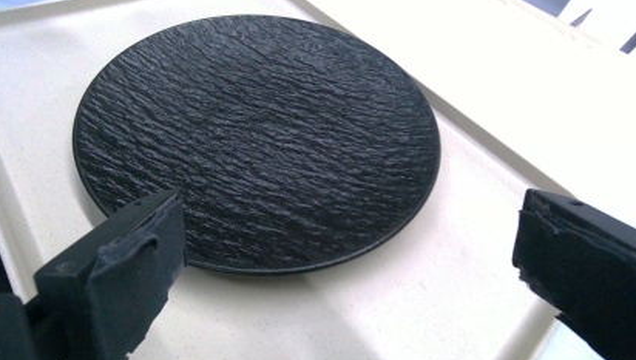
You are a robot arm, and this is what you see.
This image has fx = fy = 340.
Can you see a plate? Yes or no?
Yes.
